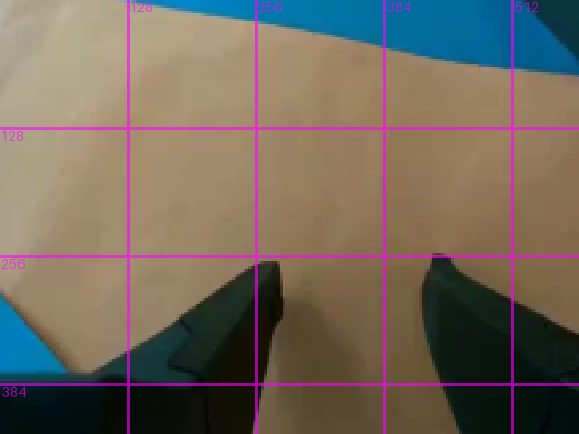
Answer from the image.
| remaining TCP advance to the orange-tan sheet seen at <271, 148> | 3.2cm |
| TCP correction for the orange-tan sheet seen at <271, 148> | 2.0cm left, then 2.7cm up |
